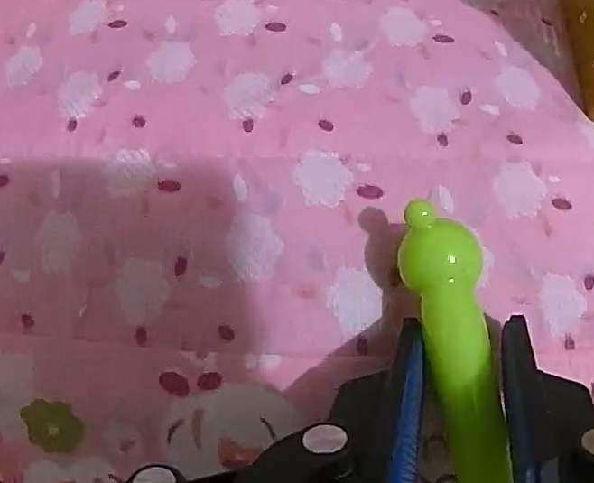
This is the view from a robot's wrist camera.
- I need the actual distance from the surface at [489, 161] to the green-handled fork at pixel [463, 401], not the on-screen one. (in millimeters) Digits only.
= 75
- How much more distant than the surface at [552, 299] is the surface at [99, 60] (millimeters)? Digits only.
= 31
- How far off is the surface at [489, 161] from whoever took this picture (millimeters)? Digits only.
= 147
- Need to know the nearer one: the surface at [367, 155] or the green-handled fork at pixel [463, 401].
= green-handled fork at pixel [463, 401]
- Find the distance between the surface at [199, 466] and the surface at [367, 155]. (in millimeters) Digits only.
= 90
